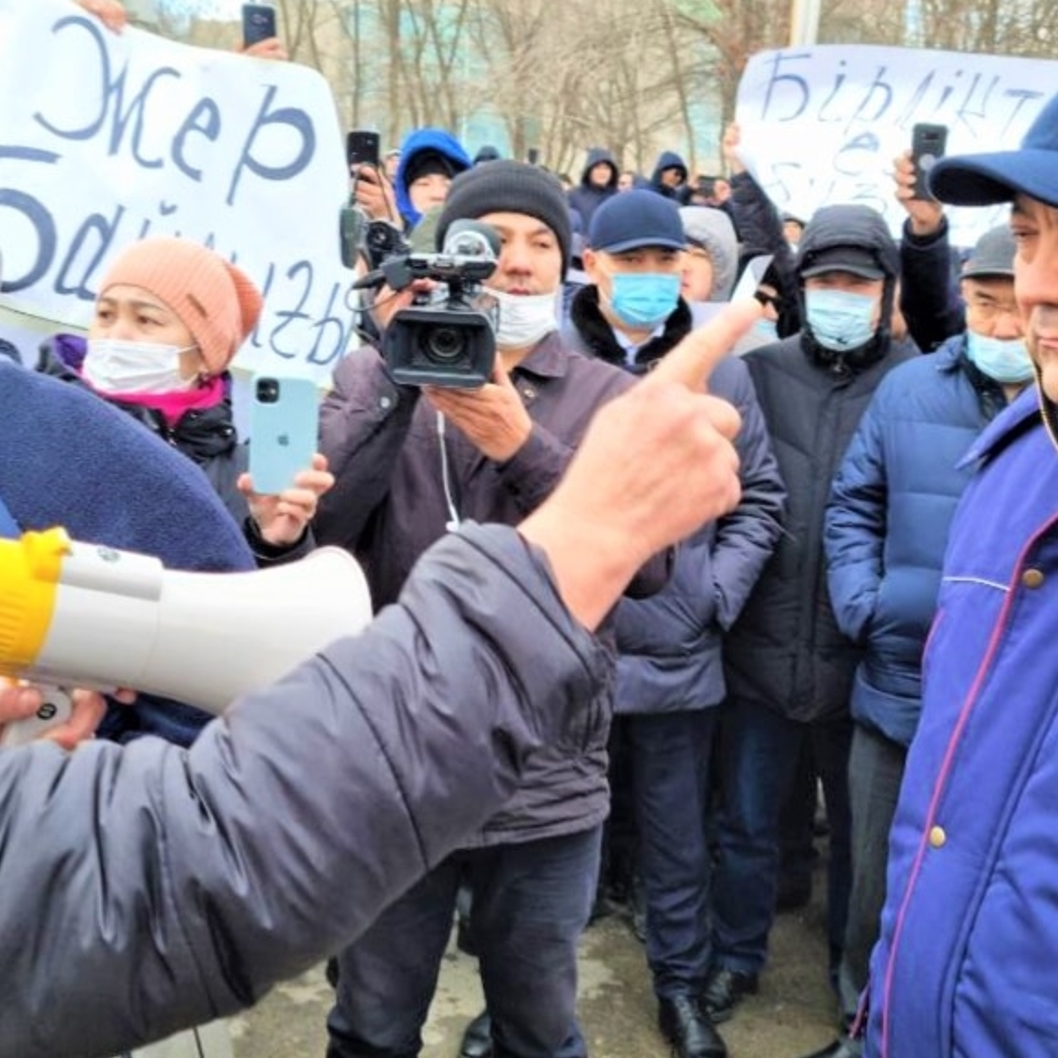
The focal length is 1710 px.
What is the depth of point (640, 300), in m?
3.072
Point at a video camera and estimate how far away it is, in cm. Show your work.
Position in the image: (445, 311)
Edges: (430, 384), (463, 219)
Size in pixels = sqrt((463 - 430)^2 + (384 - 219)^2) = 168 px
Real size ≈ 17.5 cm
Depth = focal length * real size / size in pixels = 1710 * 17.5 / 168 = 178.1 cm
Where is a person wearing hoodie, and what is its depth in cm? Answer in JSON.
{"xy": [798, 621], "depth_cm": 279.0}
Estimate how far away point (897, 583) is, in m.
2.560
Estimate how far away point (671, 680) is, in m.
2.699
